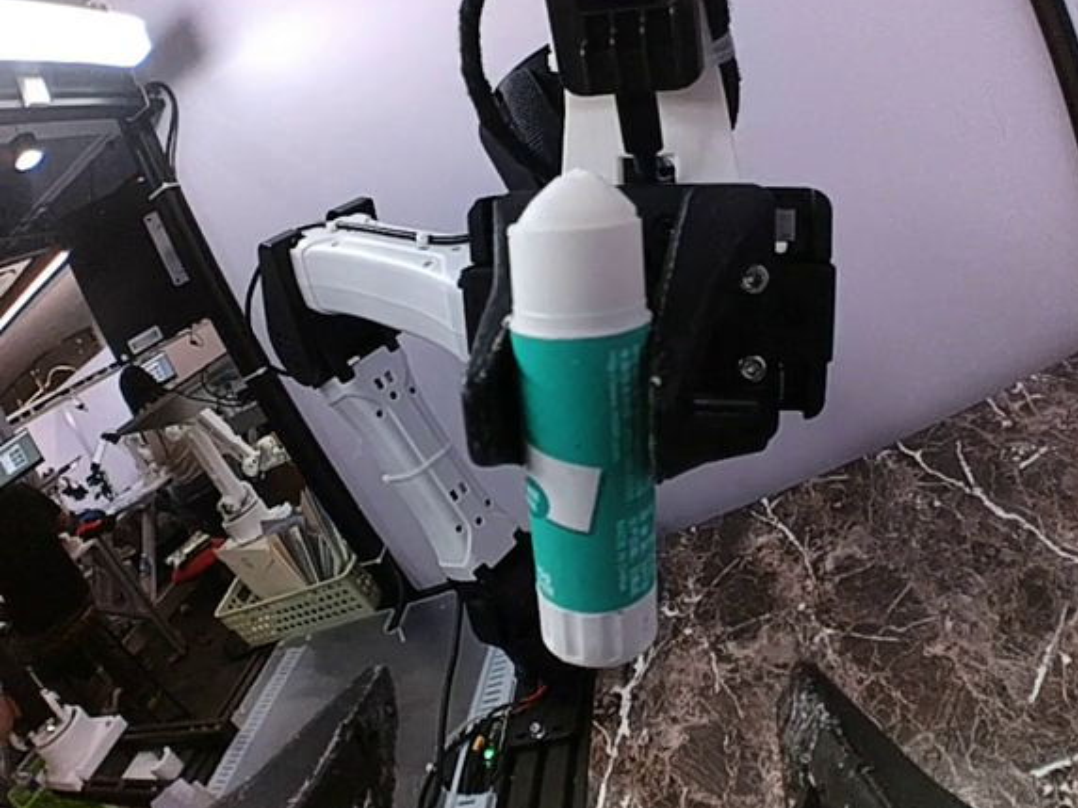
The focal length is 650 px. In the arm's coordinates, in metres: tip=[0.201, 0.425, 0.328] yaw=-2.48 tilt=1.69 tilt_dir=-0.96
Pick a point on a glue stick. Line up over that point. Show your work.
Glue stick: pixel (583, 464)
Spot straight below the gripper: below the picture
Error right in the picture ≈ 0.013 m
Error up in the picture ≈ 0.018 m
Picture right, in the arm's axes = (cos(yaw), sin(yaw)) = (cos(-2.48), sin(-2.48)) = (-0.789, -0.614)
Picture up, in the arm's axes = (-sin(yaw), cos(yaw)) = (0.614, -0.789)
Move = error right · picture right + error up · picture up = 0.013 · (-0.789, -0.614) + 0.018 · (0.614, -0.789) = (0.001, -0.022) m
Goal = tip + move = (0.201, 0.425) + (0.001, -0.022) = (0.202, 0.403) m
Distance to move = √(0.001² + (-0.022)²) = 0.022 m
Lined up already (within 0.02 m)? 0.022 ≥ 0.02, so no
